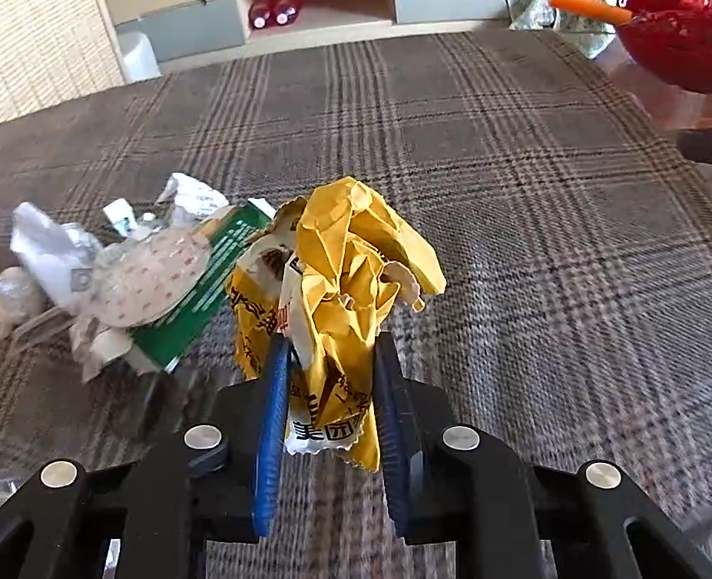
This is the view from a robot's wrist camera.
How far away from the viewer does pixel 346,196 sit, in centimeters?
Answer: I'd estimate 12.7 centimeters.
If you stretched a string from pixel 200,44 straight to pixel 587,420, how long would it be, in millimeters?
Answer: About 1603 millimeters apart.
